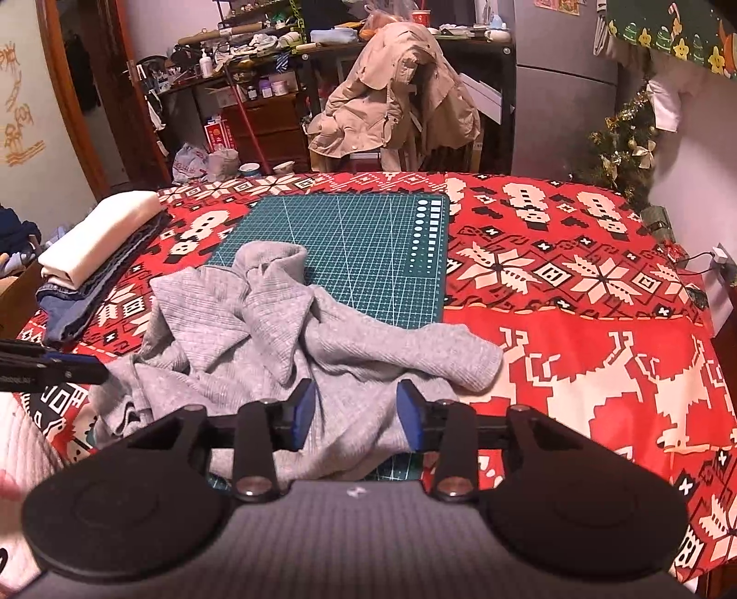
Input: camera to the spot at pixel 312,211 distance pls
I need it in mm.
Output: That's 484mm.
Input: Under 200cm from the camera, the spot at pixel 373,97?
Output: yes
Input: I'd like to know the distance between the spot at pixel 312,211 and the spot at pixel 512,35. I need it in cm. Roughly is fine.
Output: My estimate is 135cm.
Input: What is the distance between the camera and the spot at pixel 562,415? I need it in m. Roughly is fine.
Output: That's 0.21m.
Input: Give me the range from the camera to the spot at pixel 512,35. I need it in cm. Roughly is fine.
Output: The spot at pixel 512,35 sits about 100cm away.
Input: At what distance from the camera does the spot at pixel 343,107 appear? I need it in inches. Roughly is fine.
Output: About 42in from the camera.
